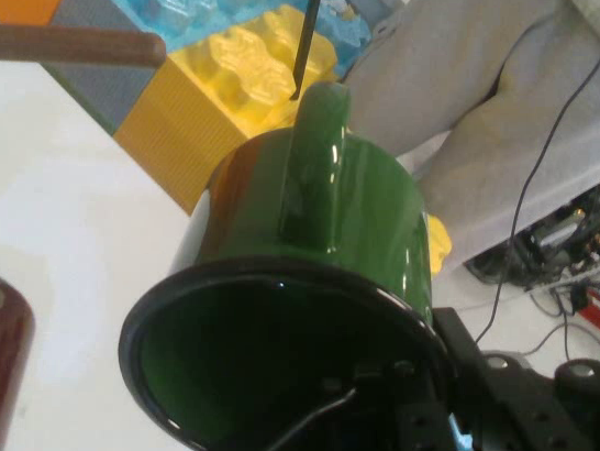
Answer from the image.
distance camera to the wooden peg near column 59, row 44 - 16.9 centimeters
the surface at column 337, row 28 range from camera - 107.7 centimeters
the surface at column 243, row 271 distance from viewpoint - 14.2 centimeters
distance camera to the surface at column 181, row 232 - 55.1 centimeters
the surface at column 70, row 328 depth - 44.7 centimeters
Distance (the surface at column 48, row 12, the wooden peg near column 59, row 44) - 75.2 centimeters
